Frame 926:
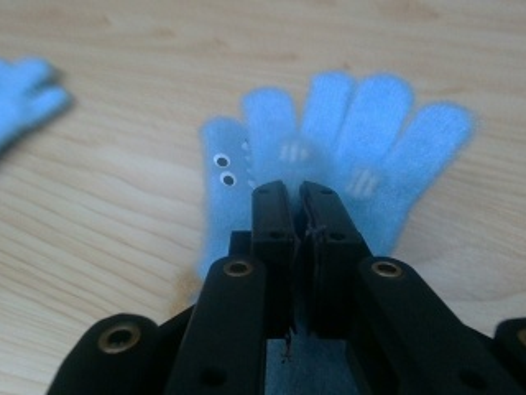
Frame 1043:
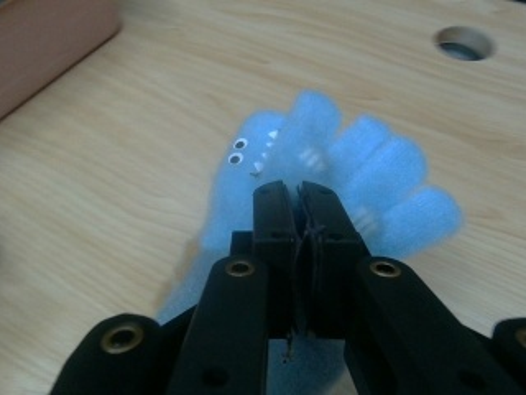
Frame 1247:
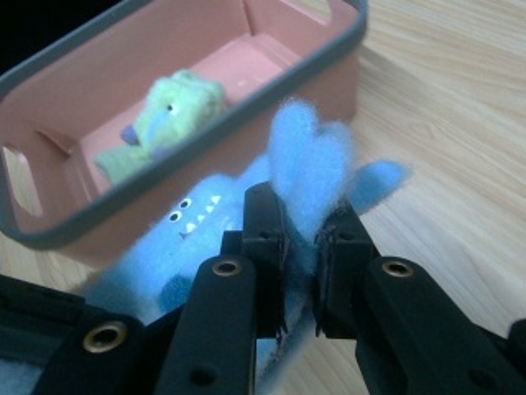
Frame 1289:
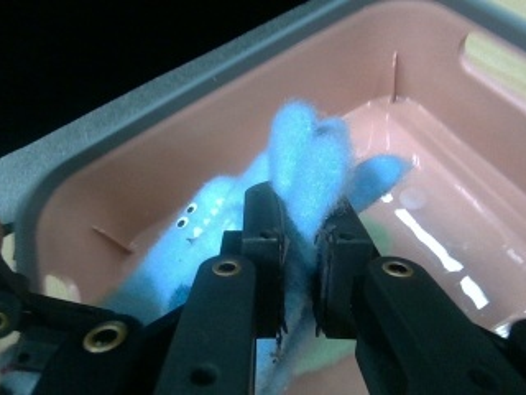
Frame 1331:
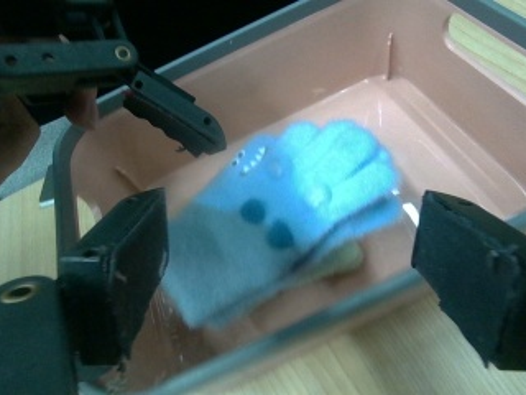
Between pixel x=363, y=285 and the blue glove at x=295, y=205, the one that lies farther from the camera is pixel x=363, y=285.
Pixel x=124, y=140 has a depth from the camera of 26.0 centimetres.
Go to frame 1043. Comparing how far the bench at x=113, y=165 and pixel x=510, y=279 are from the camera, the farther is the bench at x=113, y=165.
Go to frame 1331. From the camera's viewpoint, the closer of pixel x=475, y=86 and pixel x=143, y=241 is pixel x=143, y=241.
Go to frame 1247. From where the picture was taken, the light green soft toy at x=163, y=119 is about 27.3 centimetres away.
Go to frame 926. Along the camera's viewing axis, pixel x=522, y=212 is 16.6 centimetres out.
